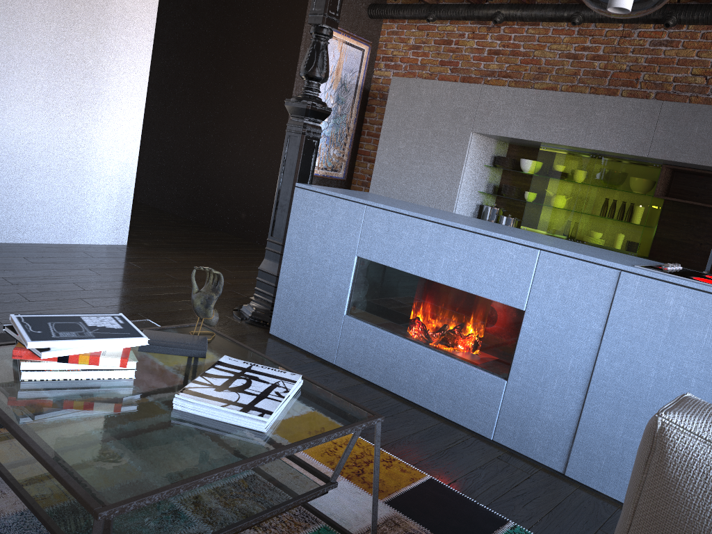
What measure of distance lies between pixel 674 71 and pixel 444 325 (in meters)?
3.47

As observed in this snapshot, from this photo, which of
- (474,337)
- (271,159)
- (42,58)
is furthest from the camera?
(271,159)

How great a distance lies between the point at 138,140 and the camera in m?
4.77

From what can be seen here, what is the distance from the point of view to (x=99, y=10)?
429 cm

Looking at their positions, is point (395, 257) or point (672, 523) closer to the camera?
point (672, 523)

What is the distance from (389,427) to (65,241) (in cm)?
318

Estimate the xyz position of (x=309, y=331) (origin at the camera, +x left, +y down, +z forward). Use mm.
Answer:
(241, 309, 3164)

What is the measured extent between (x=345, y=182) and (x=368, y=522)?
5.25m

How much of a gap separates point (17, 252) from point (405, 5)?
418 cm

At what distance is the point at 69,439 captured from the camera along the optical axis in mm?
1164

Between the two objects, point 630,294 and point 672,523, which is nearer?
point 672,523

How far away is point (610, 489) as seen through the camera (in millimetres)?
2237

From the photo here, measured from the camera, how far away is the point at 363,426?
1492 mm

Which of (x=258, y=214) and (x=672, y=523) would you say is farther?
(x=258, y=214)

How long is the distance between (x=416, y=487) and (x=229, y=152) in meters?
5.04

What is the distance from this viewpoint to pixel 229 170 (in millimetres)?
6435

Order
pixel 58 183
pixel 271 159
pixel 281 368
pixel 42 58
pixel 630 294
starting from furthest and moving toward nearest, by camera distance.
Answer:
pixel 271 159 > pixel 58 183 > pixel 42 58 > pixel 630 294 > pixel 281 368

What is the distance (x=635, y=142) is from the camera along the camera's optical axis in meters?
4.32

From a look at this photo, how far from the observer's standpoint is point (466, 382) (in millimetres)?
2600

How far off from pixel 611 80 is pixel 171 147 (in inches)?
184

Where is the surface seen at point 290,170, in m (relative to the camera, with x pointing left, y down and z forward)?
(0.37, -0.57, 3.48)

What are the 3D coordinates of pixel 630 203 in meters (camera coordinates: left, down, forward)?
(-2.08, -0.51, 4.67)

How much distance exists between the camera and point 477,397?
8.42ft
